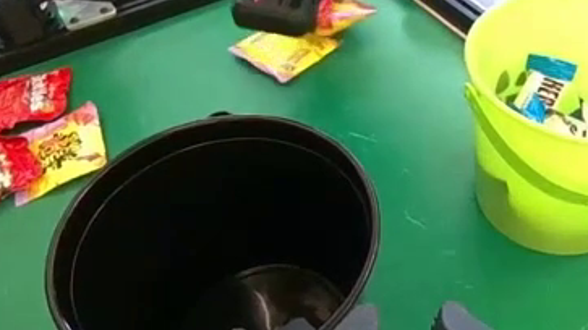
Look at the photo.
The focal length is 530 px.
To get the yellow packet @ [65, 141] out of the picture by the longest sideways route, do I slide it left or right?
right
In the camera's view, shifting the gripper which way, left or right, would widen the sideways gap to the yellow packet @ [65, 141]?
right
